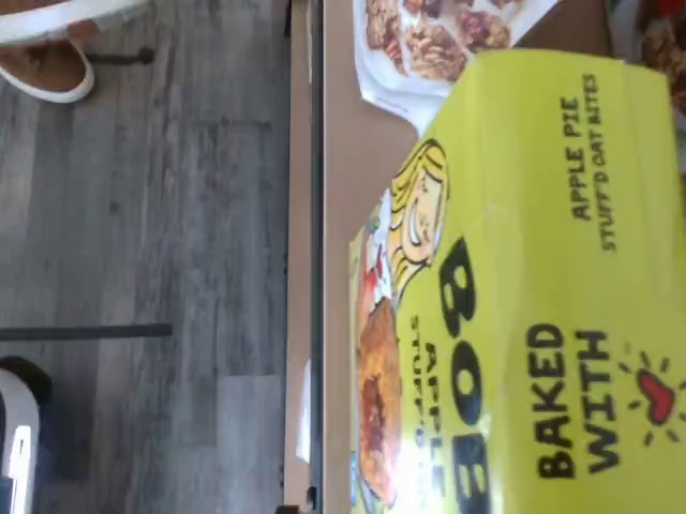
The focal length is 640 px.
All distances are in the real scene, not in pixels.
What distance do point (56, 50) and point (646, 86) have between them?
41.69 inches

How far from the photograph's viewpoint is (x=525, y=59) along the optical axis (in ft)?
0.466

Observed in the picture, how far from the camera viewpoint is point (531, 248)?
0.429 feet

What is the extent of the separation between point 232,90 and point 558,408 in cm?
105.6

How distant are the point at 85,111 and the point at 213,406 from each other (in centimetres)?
52.0

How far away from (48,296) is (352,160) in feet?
2.664

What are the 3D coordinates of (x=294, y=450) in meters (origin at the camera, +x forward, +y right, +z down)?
(0.881, -0.079, 0.247)

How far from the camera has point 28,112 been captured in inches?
41.05

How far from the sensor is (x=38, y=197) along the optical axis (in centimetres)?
100.6

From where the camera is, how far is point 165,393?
95.0cm

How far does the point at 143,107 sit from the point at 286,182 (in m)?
0.266

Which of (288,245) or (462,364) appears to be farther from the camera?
(288,245)

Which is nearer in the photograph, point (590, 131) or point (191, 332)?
point (590, 131)

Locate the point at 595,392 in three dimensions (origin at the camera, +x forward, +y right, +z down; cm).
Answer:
(12.4, 4.6, 2.4)

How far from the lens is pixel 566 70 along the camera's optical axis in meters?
0.143

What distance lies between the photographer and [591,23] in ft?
1.097

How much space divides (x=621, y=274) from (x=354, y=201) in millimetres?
174

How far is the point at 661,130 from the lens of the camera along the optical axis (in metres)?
0.143

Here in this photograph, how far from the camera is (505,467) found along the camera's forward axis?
4.83 inches

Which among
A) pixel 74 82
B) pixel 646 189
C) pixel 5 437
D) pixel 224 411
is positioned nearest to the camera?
pixel 646 189

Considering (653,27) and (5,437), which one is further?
(5,437)

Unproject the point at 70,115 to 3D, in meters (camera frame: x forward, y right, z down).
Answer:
(1.049, -0.455, -0.248)

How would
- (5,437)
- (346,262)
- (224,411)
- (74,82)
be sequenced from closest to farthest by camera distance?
(346,262) → (5,437) → (224,411) → (74,82)
